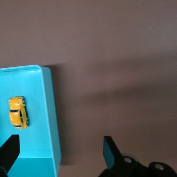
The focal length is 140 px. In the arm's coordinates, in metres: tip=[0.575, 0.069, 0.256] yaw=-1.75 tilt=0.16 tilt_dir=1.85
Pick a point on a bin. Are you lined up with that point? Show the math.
Bin: at (48, 110)
Going straight down, the gripper lands at: (80, 97)
Gap right in the image ≈ -0.069 m
Gap up in the image ≈ -0.014 m
Image right, in the arm's axes = (cos(yaw), sin(yaw)) = (cos(-1.75), sin(-1.75)) = (-0.178, -0.984)
Image up, in the arm's axes = (-sin(yaw), cos(yaw)) = (0.984, -0.178)
Move = gap right · image right + gap up · image up = -0.069 · (-0.178, -0.984) + (-0.014) · (0.984, -0.178) = (-0.001, 0.070) m
Goal = tip + move = (0.575, 0.069) + (-0.001, 0.070) = (0.574, 0.139) m
Distance to move = √((-0.001)² + 0.070²) = 0.070 m
Lined up (within 0.02 m)? 0.070 ≥ 0.02, so no
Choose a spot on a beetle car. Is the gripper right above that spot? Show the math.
Beetle car: at (18, 112)
Going straight down, the gripper lands at: (80, 97)
Gap right in the image ≈ -0.182 m
Gap up in the image ≈ -0.042 m
Image right, in the arm's axes = (cos(yaw), sin(yaw)) = (cos(-1.75), sin(-1.75)) = (-0.178, -0.984)
Image up, in the arm's axes = (-sin(yaw), cos(yaw)) = (0.984, -0.178)
Move = gap right · image right + gap up · image up = -0.182 · (-0.178, -0.984) + (-0.042) · (0.984, -0.178) = (-0.009, 0.187) m
Goal = tip + move = (0.575, 0.069) + (-0.009, 0.187) = (0.566, 0.256) m
Distance to move = √((-0.009)² + 0.187²) = 0.187 m
Lined up (within 0.02 m)? 0.187 ≥ 0.02, so no
